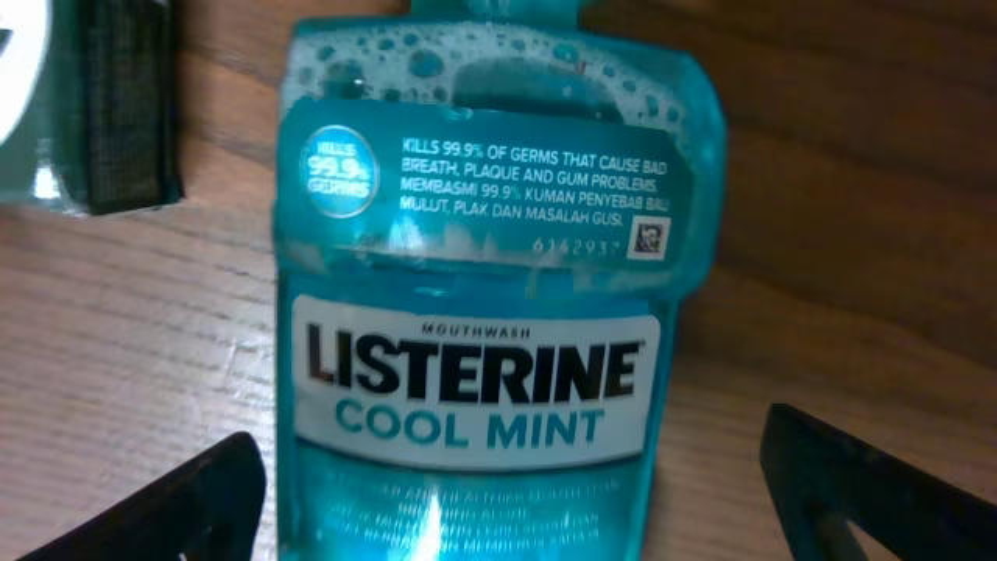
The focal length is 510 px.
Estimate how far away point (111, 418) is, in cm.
11.4
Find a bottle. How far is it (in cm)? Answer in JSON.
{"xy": [503, 141], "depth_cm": 6.5}
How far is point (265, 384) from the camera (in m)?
0.11
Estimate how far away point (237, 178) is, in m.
0.10
